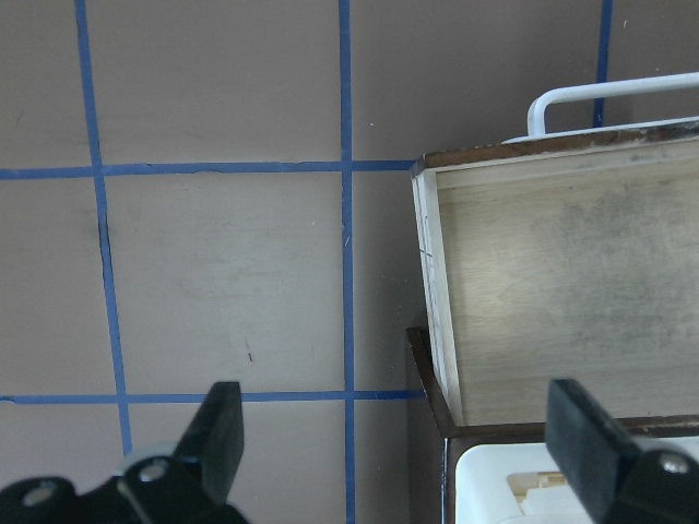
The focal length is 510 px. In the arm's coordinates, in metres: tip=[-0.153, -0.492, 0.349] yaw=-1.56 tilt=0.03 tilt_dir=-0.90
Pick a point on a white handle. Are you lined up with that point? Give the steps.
White handle: pixel (591, 93)
Where the gripper would land: (369, 233)
Offset right in the picture: about 0.148 m
Offset up in the picture: about 0.112 m
Picture right, in the arm's axes = (cos(yaw), sin(yaw)) = (cos(-1.56), sin(-1.56)) = (0.011, -1.000)
Picture up, in the arm's axes = (-sin(yaw), cos(yaw)) = (1.000, 0.011)
Move = offset right * picture right + offset up * picture up = 0.148 * (0.011, -1.000) + 0.112 * (1.000, 0.011) = (0.114, -0.147) m
Target = tip + move = (-0.153, -0.492) + (0.114, -0.147) = (-0.039, -0.639) m
Length of the move = sqrt(0.114^2 + (-0.147)^2) = 0.186 m
Lined up (within 0.02 m)? 0.186 >= 0.02, so no
